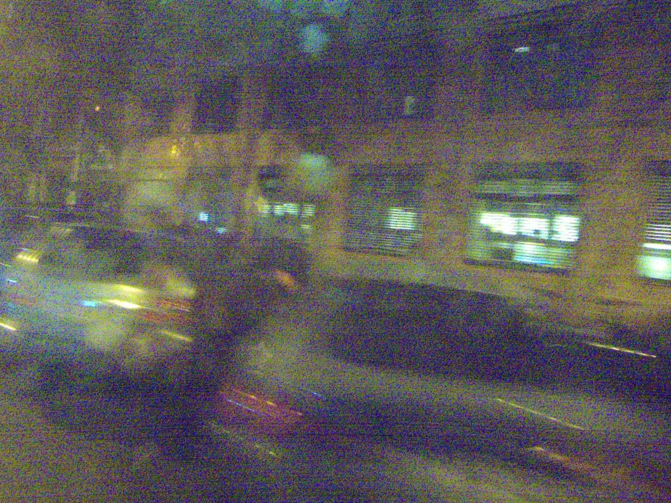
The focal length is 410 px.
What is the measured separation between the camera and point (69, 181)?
66.7ft

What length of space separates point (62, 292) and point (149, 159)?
15.9m

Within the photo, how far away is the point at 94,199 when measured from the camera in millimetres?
20388

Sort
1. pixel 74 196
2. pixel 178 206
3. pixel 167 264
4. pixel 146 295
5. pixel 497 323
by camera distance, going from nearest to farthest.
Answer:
1. pixel 497 323
2. pixel 146 295
3. pixel 167 264
4. pixel 178 206
5. pixel 74 196

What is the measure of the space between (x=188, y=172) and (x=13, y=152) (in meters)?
12.3

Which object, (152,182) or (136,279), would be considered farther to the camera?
(152,182)

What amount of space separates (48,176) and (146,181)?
8335mm

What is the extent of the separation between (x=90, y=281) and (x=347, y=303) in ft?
7.77

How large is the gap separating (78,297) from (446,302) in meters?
2.73

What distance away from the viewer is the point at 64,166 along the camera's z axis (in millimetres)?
20540

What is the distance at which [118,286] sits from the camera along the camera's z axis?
10.6 feet

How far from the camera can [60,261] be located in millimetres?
3350

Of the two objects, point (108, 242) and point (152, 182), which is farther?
point (152, 182)

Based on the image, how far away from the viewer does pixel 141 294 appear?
3.24m

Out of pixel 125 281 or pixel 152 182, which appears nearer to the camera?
pixel 125 281

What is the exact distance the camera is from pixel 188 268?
3.48 m

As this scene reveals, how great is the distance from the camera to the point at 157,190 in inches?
685

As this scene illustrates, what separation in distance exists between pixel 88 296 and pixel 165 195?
1499 cm

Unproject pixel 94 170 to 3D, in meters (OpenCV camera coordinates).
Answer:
(-11.81, -3.82, 19.73)

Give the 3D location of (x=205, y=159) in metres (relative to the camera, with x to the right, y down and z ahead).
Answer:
(-5.00, -3.40, 15.79)

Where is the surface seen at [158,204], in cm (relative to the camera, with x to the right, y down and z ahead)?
(-754, -192, 1725)

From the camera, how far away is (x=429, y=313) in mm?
2165

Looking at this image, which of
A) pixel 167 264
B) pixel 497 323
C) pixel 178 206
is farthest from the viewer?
pixel 178 206
